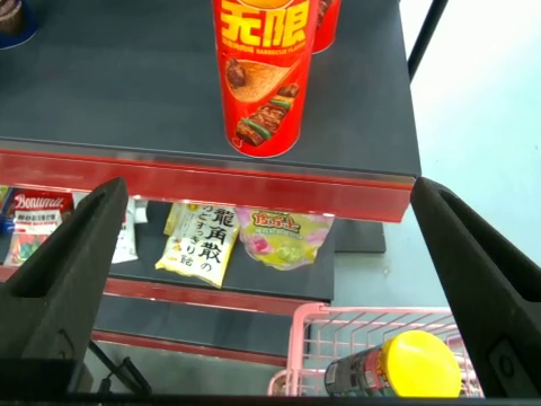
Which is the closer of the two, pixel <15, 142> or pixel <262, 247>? pixel <15, 142>
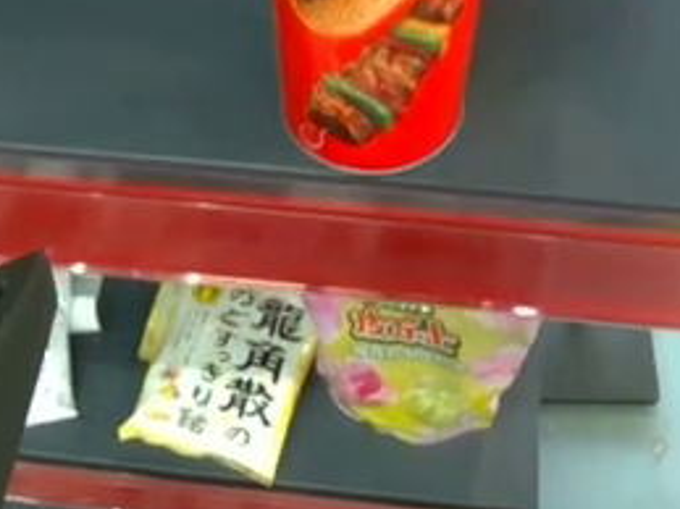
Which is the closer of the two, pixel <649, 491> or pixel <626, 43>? pixel <626, 43>
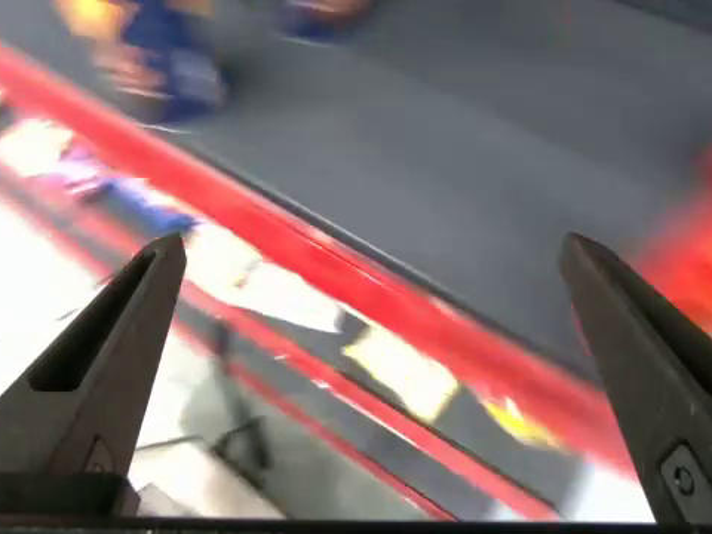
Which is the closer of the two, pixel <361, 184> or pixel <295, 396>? pixel <361, 184>
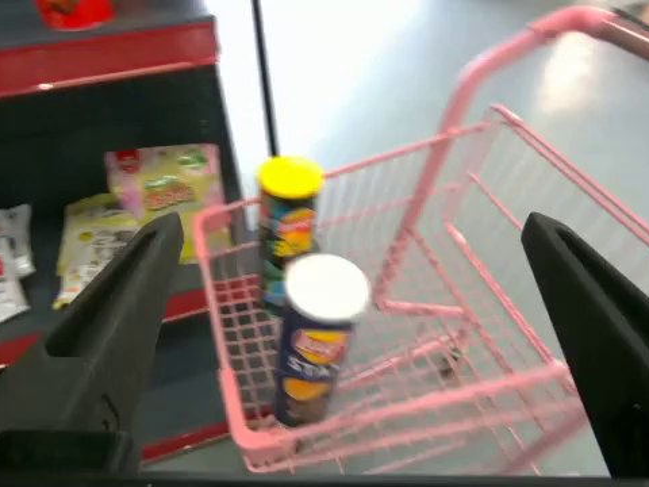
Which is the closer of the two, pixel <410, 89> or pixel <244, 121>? pixel <244, 121>
